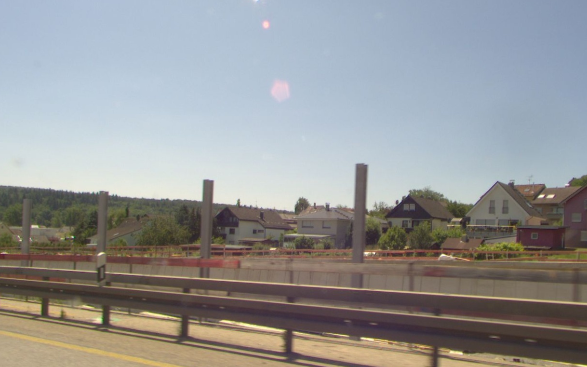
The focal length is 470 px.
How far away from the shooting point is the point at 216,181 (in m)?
14.2

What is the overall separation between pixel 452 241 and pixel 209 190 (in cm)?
4605

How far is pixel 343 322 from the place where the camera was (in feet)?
111

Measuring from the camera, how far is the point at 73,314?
9552 millimetres

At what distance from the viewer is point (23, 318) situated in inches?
356

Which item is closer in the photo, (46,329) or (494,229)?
(46,329)

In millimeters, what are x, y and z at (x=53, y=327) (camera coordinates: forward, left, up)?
(7998, 4063, -2356)

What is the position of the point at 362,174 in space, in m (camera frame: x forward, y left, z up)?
(11.24, -1.66, 0.19)

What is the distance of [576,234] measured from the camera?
67.0 metres

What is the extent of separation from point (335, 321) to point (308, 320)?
7.51ft

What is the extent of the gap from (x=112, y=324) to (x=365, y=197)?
6164 millimetres

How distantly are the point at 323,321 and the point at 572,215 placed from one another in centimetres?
5122

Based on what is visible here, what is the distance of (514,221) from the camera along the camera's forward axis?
74.1 metres

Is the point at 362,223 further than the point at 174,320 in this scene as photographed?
Yes

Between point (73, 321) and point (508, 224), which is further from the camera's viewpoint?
point (508, 224)

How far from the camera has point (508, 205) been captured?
74.9 meters

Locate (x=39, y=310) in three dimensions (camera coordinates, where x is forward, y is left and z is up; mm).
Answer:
(10062, 5383, -2606)

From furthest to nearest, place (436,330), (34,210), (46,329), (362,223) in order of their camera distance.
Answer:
(436,330), (34,210), (362,223), (46,329)

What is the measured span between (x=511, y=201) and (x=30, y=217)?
7156cm

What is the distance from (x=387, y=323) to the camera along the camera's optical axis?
105ft

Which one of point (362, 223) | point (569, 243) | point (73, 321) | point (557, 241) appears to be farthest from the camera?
point (569, 243)

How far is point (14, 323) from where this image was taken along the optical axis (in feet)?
27.8

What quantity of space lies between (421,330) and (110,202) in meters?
21.9
